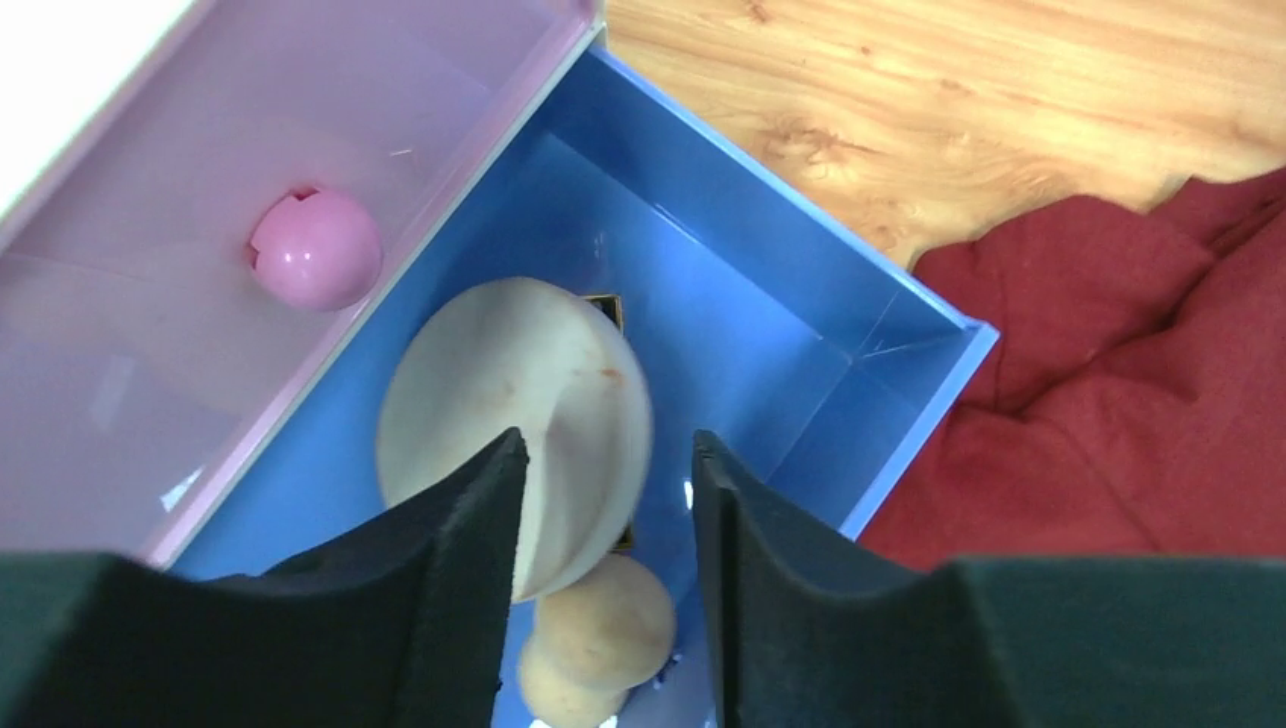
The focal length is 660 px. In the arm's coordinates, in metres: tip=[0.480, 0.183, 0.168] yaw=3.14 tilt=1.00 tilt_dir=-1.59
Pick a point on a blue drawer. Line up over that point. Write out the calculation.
Blue drawer: at (810, 357)
Spot straight below the gripper: (611, 445)
Offset right in the picture ≈ 0.065 m
Offset up in the picture ≈ 0.029 m
Picture right, in the arm's axes = (cos(yaw), sin(yaw)) = (cos(3.14), sin(3.14)) = (-1.000, 0.002)
Picture up, in the arm's axes = (-sin(yaw), cos(yaw)) = (-0.002, -1.000)
Move = offset right · picture right + offset up · picture up = 0.065 · (-1.000, 0.002) + 0.029 · (-0.002, -1.000) = (-0.065, -0.029) m
New position = tip + move = (0.480, 0.183) + (-0.065, -0.029) = (0.415, 0.154) m
Distance to move = √((-0.065)² + (-0.029)²) = 0.071 m
Already lined up (within 0.02 m)? 0.071 ≥ 0.02, so no
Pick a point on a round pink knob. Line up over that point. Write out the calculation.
Round pink knob: at (314, 241)
Spot straight below the gripper: (611, 445)
Offset right in the picture ≈ -0.042 m
Offset up in the picture ≈ 0.029 m
Picture right, in the arm's axes = (cos(yaw), sin(yaw)) = (cos(3.14), sin(3.14)) = (-1.000, 0.002)
Picture up, in the arm's axes = (-sin(yaw), cos(yaw)) = (-0.002, -1.000)
Move = offset right · picture right + offset up · picture up = -0.042 · (-1.000, 0.002) + 0.029 · (-0.002, -1.000) = (0.042, -0.029) m
New position = tip + move = (0.480, 0.183) + (0.042, -0.029) = (0.522, 0.154) m
Distance to move = √(0.042² + (-0.029)²) = 0.051 m
Already lined up (within 0.02 m)? 0.051 ≥ 0.02, so no
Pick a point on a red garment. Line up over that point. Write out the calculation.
Red garment: at (1104, 451)
Spot straight below the gripper: (611, 445)
Offset right in the picture ≈ 0.208 m
Offset up in the picture ≈ -0.003 m
Picture right, in the arm's axes = (cos(yaw), sin(yaw)) = (cos(3.14), sin(3.14)) = (-1.000, 0.002)
Picture up, in the arm's axes = (-sin(yaw), cos(yaw)) = (-0.002, -1.000)
Move = offset right · picture right + offset up · picture up = 0.208 · (-1.000, 0.002) + (-0.003) · (-0.002, -1.000) = (-0.208, 0.003) m
New position = tip + move = (0.480, 0.183) + (-0.208, 0.003) = (0.272, 0.186) m
Distance to move = √((-0.208)² + 0.003²) = 0.208 m
Already lined up (within 0.02 m)? 0.208 ≥ 0.02, so no
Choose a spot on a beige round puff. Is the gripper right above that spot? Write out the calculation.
Beige round puff: at (604, 621)
Spot straight below the gripper: (611, 445)
Offset right in the picture ≈ -0.002 m
Offset up in the picture ≈ -0.045 m
Picture right, in the arm's axes = (cos(yaw), sin(yaw)) = (cos(3.14), sin(3.14)) = (-1.000, 0.002)
Picture up, in the arm's axes = (-sin(yaw), cos(yaw)) = (-0.002, -1.000)
Move = offset right · picture right + offset up · picture up = -0.002 · (-1.000, 0.002) + (-0.045) · (-0.002, -1.000) = (0.002, 0.045) m
New position = tip + move = (0.480, 0.183) + (0.002, 0.045) = (0.482, 0.228) m
Distance to move = √(0.002² + 0.045²) = 0.045 m
Lined up (within 0.02 m)? 0.045 ≥ 0.02, so no
